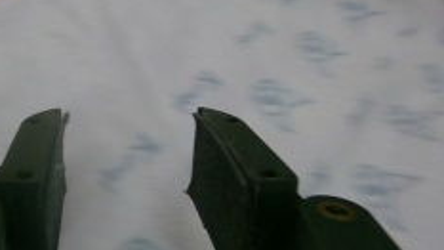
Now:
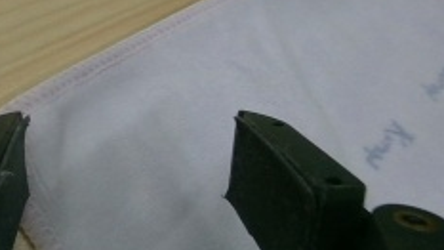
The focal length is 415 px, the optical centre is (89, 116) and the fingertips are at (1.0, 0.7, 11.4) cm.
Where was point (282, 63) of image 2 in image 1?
[101, 28]
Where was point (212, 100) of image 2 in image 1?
[27, 67]
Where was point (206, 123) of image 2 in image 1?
[21, 88]
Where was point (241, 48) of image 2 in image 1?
[57, 18]
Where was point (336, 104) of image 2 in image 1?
[154, 58]
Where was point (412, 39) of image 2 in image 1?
out of view
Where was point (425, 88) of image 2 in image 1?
[238, 39]
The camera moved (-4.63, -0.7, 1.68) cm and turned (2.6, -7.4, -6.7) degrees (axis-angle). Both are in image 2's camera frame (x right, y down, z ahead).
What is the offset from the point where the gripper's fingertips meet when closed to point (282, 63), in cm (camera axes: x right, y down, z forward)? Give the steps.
Match in image 1: (101, 28)
Lens distortion: small
With the camera's turn undone = (101, 28) rotated by (-2.6, 7.4, 6.7) degrees = (164, 52)
Parallax in x = 164 - 282 = -118 px
Pixels from centre = 164 - 89 = 75 px
Depth = (focal length * move right - pixels from centre * move ahead) / parallax = (415 * (-4.63) - 75 * 1.68) / (-118) = (-1921.45 - 126) / (-118) = -2047.45 / (-118) = 17.4 cm
Right of the camera = (x - centre x) * depth / focal length = (282 - 89) * 17.4 / 415 = 8.1 cm
Down from the camera = (y - centre y) * depth / focal length = (63 - 116) * 17.4 / 415 = -2.2 cm
From the fingertips = (right, down, depth) - fingertips = (8.1, -2.2, 17.4) - (1.0, 0.7, 11.4) = (7.1, -2.9, 6.0) cm
If I closed now, would that point be between the fingertips? no
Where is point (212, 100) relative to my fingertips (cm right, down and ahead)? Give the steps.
Match in image 1: (27, 67)
Lens distortion: small
With the camera's turn undone = (27, 67) rotated by (-2.6, 7.4, 6.7) degrees = (86, 83)
Parallax in x = 86 - 212 = -126 px
Pixels from centre = 86 - 89 = -3 px
Depth = (focal length * move right - pixels from centre * move ahead) / parallax = (415 * (-4.63) - (-3) * 1.68) / (-126) = (-1921.45 - (-5.04)) / (-126) = -1916.41 / (-126) = 15.2 cm
Right of the camera = (x - centre x) * depth / focal length = (212 - 89) * 15.2 / 415 = 4.5 cm
Down from the camera = (y - centre y) * depth / focal length = (100 - 116) * 15.2 / 415 = -0.6 cm
From the fingertips = (right, down, depth) - fingertips = (4.5, -0.6, 15.2) - (1.0, 0.7, 11.4) = (3.5, -1.3, 3.8) cm
If I closed now, would that point be between the fingertips? no
